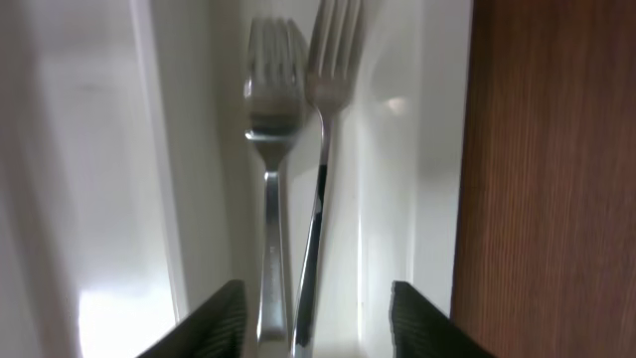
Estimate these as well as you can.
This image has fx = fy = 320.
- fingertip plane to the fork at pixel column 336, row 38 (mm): 109
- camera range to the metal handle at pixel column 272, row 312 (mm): 192
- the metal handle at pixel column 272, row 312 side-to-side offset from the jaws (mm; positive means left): +26
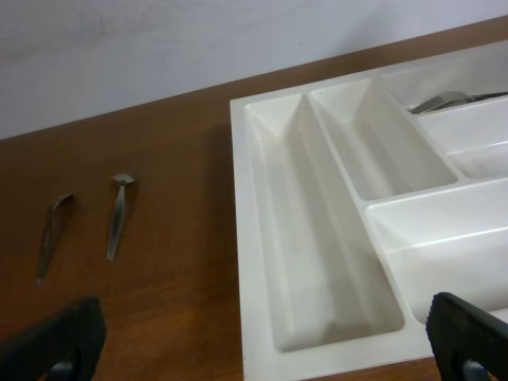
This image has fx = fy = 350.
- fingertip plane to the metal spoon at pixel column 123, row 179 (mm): 304
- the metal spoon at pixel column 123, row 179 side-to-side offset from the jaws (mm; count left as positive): +175
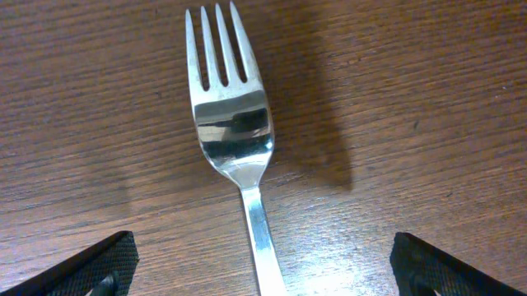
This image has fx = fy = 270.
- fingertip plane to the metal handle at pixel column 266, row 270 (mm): 10
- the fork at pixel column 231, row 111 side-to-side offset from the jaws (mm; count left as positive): +10
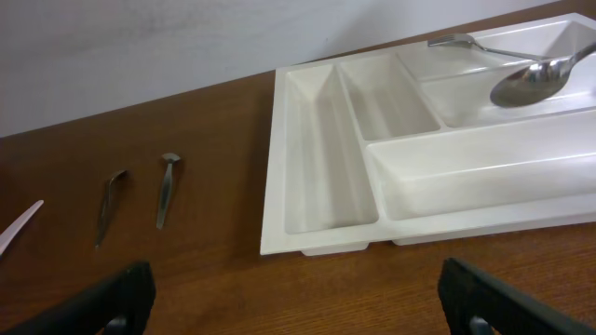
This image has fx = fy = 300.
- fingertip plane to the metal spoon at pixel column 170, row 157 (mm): 303
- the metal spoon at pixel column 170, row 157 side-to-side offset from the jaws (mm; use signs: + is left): +175
